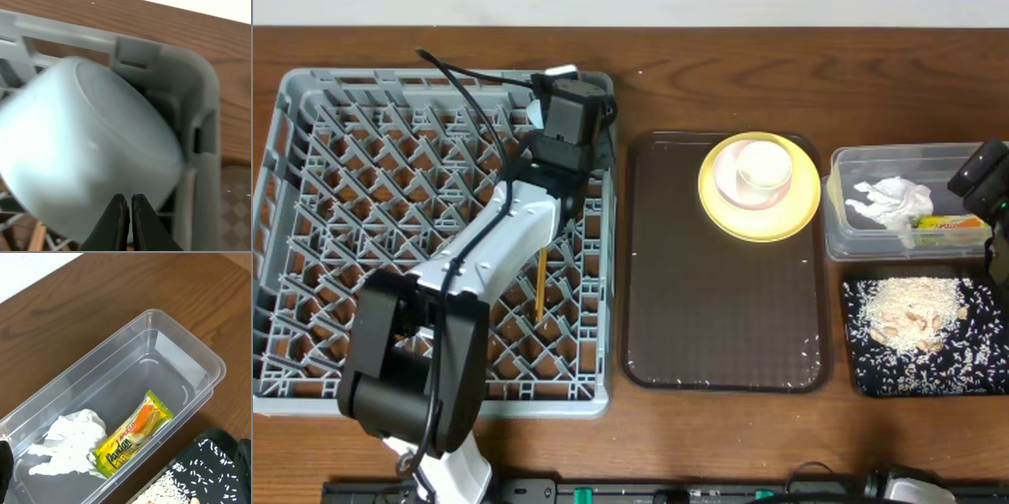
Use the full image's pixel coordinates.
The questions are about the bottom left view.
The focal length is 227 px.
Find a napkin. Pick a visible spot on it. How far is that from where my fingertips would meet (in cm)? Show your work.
Where the fingertips would meet: pixel (118, 460), depth ≈ 9.5 cm
Napkin: pixel (69, 438), depth ≈ 32.0 cm
Ahead = object depth - fingertip depth = 32.0 - 9.5 = 22.5 cm
Right of the fingertips ≈ -7.0 cm
Down from the fingertips ≈ 5.1 cm
Distance = sqrt(ahead^2 + right^2 + down^2) = sqrt(22.5^2 + (-7.0)^2 + 5.1^2) = 24.1 cm
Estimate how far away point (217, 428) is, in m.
0.336
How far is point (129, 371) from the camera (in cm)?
38.2
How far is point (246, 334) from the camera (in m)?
0.399
